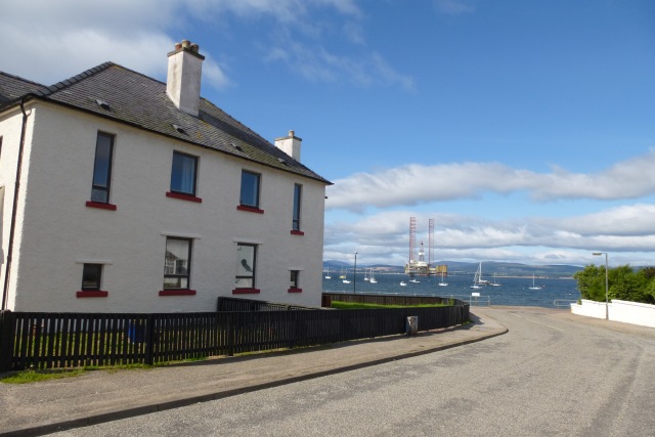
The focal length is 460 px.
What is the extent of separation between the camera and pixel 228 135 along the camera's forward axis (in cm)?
2091

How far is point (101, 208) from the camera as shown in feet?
49.0

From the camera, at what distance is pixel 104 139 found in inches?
606

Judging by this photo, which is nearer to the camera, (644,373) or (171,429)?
(171,429)

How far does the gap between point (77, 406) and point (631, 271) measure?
42.6m

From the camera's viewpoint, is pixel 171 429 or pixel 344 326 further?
pixel 344 326

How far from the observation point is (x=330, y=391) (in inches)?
377

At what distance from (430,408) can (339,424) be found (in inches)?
81.1

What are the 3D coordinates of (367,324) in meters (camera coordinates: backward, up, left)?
(-17.02, -3.90, -1.48)

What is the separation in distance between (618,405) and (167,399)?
8.80 meters

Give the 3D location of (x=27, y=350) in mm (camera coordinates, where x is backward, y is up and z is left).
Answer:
(-9391, -2667, 6068)

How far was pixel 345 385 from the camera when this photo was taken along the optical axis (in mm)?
10188

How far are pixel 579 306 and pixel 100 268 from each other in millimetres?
39033

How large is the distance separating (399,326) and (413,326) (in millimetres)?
626

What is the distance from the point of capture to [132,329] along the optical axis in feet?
34.5

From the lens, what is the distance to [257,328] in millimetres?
12930

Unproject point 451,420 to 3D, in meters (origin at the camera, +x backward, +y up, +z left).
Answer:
(-7.93, -3.44, -2.12)

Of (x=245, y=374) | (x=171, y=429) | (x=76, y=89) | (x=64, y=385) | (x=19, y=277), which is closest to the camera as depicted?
(x=171, y=429)

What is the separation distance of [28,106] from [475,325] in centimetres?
2204

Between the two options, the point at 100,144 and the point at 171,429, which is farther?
the point at 100,144

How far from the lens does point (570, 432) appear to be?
7586 millimetres

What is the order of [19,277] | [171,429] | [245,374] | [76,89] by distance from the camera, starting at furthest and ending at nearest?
[76,89]
[19,277]
[245,374]
[171,429]

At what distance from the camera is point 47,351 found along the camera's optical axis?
31.4ft
